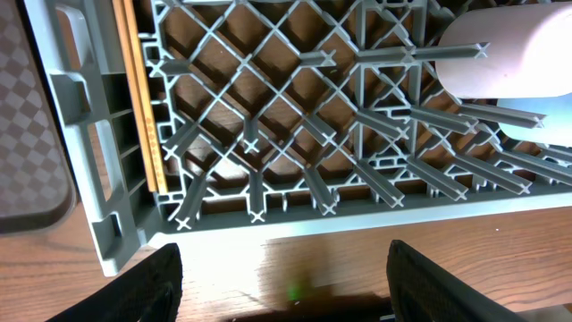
- closest to cam between point x=351, y=266 and point x=275, y=22? Answer in a sentence.
- When point x=351, y=266 and point x=275, y=22 are compared by distance to the camera, the closer is point x=275, y=22.
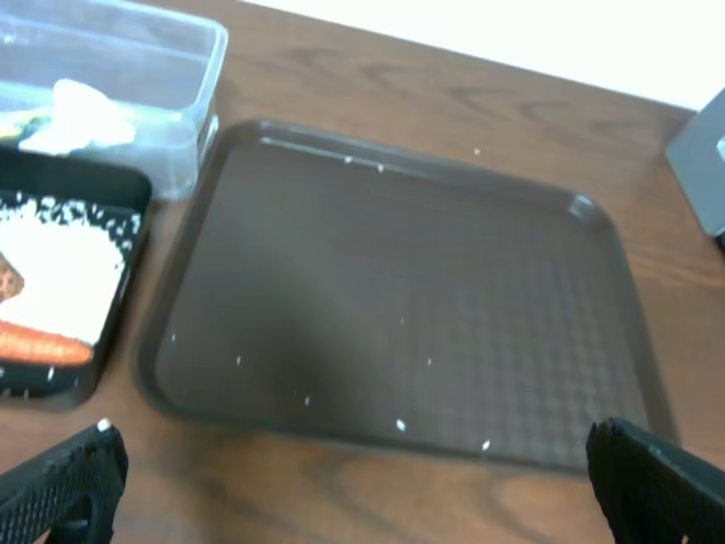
- closest to cam between point x=106, y=307 and point x=508, y=213? Answer in a sentence.
- When point x=106, y=307 and point x=508, y=213 are compared by distance to the camera, the closer is point x=106, y=307.
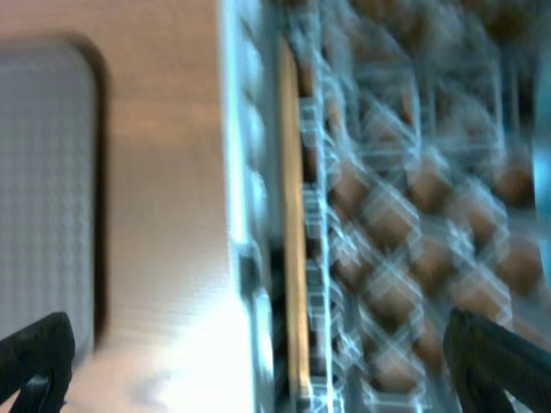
- closest to cam between point x=238, y=44 and point x=131, y=374? Answer in a sentence.
- When point x=238, y=44 and point x=131, y=374 are compared by distance to the camera, the closer is point x=238, y=44.
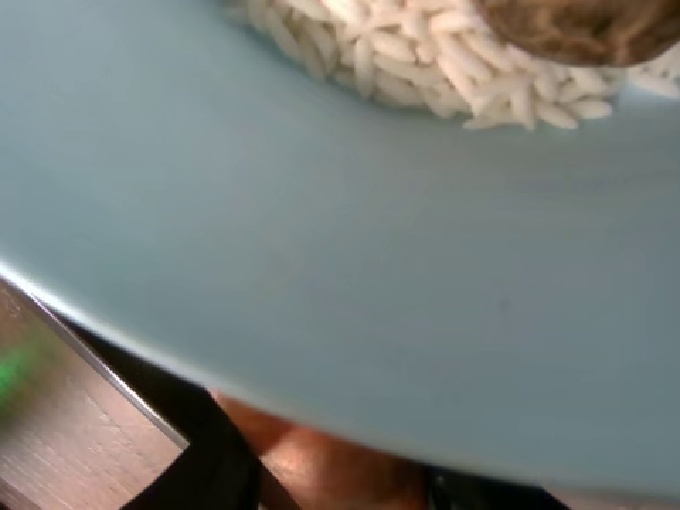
- closest to cam between point x=111, y=471 and point x=446, y=108? Answer in a sentence.
- When point x=111, y=471 and point x=446, y=108 are compared by distance to the camera, the closer is point x=446, y=108.
